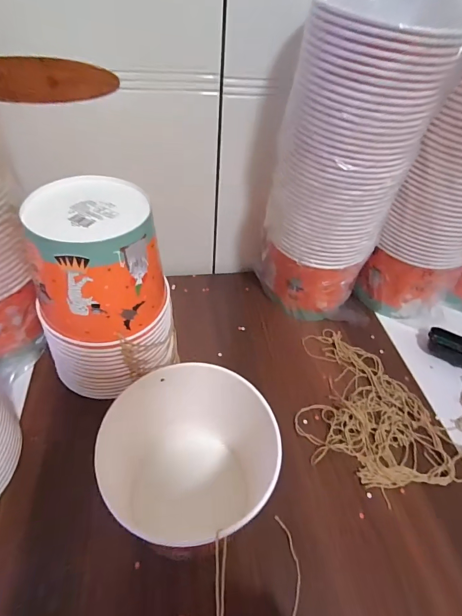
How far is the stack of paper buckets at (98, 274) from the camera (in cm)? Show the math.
Edges: (70, 177), (118, 396)
Real size ≈ 28.6 cm
Size in pixels = sqrt((118 - 70)^2 + (396 - 177)^2) = 224 px
Focal length ≈ 370 px
Depth = focal length * real size / size in pixels = 370 * 28.6 / 224 = 47.2 cm
